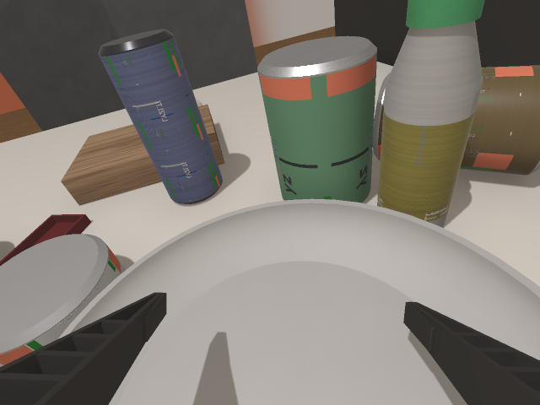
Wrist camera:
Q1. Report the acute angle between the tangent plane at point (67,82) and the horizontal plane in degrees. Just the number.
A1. 90

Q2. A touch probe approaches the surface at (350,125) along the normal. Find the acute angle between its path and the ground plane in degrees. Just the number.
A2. 0

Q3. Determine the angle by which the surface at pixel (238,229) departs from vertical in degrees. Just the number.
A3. 44

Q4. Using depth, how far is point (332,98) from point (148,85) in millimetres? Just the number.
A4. 126

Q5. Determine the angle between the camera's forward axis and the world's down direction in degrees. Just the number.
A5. 52

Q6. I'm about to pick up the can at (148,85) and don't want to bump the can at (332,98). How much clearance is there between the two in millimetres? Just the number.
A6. 61

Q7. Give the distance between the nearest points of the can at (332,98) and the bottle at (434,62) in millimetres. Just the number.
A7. 10

